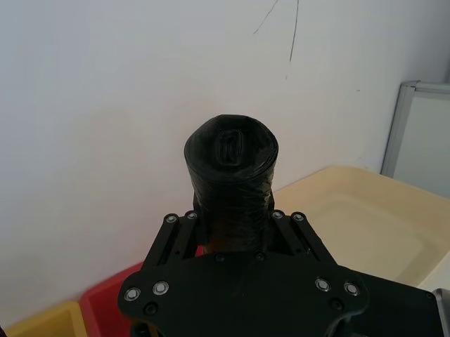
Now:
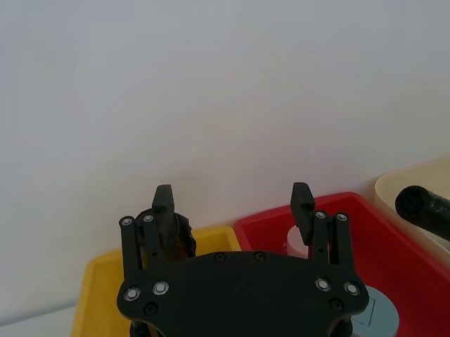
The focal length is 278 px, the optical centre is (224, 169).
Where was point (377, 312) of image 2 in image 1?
out of view
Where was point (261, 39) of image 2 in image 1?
[80, 115]
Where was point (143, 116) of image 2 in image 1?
out of view
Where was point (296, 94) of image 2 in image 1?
[128, 161]
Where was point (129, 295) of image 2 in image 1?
on the gripper
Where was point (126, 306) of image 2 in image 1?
on the gripper
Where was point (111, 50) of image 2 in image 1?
out of view
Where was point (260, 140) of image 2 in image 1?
[96, 209]
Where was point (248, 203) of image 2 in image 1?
[93, 273]
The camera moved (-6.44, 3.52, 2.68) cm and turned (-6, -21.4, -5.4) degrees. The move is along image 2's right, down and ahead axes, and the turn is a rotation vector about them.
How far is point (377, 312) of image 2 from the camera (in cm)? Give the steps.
Same point in image 1: out of view, so can't triangulate
Depth ≈ 22.3 cm
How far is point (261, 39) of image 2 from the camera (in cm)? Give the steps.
Same point in image 1: (80, 115)
Lens distortion: small
Corrected for the turn = (80, 115) rotated by (6, 21.4, 5.4) degrees = (199, 84)
Parallax in x = 199 − 261 = -62 px
Pixels from centre = 199 − 224 = -25 px
Depth = (focal length × move right − pixels from centre × move ahead) / parallax = (278 × (-6.44) − (-25) × 2.68) / (-62) = (-1790.32 − (-67)) / (-62) = -1723.32 / (-62) = 27.8 cm
